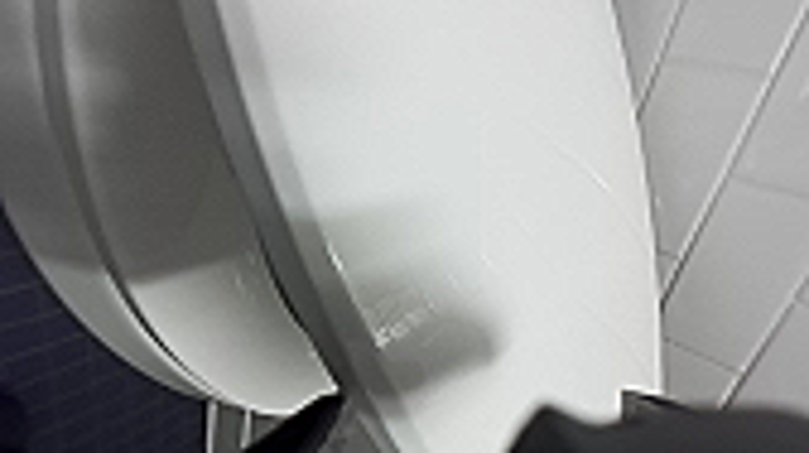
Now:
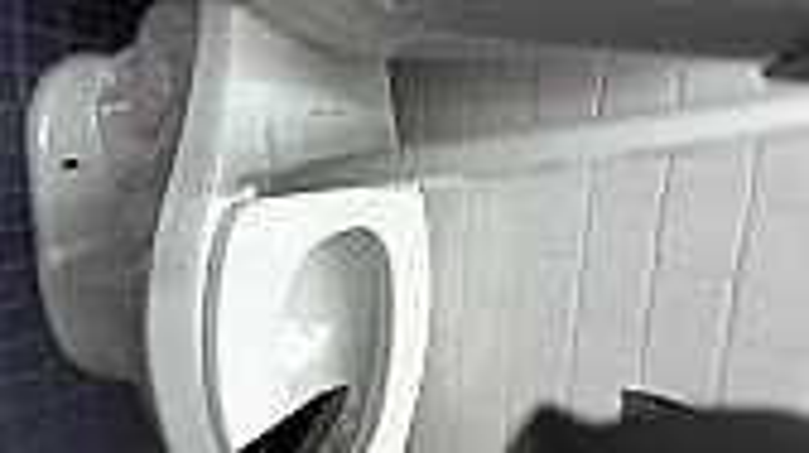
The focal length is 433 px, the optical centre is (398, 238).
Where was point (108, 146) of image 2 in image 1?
out of view
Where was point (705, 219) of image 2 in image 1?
out of view
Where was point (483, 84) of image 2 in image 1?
out of view
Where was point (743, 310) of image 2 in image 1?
out of view
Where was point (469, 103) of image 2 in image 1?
out of view
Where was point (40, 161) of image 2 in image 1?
out of view
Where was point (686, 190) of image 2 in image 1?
out of view
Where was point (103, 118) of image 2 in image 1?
out of view
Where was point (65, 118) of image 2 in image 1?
out of view
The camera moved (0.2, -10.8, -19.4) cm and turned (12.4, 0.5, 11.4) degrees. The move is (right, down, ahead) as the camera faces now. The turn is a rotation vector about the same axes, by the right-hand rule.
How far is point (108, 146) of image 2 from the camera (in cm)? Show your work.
Match in image 1: out of view, so can't triangulate
Estimated depth ≈ 58.2 cm
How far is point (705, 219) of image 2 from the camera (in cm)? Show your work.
Match in image 1: out of view, so can't triangulate
Estimated depth ≈ 48.8 cm
